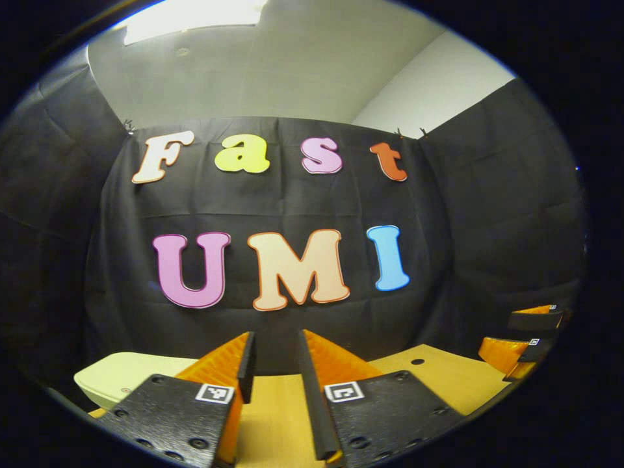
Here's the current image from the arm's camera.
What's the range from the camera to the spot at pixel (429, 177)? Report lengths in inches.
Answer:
38.5 inches
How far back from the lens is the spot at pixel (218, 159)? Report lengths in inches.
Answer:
28.3 inches
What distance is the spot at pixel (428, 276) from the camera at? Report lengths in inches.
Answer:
31.6 inches
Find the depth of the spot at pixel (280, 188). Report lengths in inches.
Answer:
30.0 inches
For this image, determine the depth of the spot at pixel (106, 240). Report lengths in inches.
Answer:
20.1 inches
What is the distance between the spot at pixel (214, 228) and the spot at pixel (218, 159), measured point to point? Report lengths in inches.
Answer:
13.0 inches
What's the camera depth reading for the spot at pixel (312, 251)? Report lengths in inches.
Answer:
28.3 inches
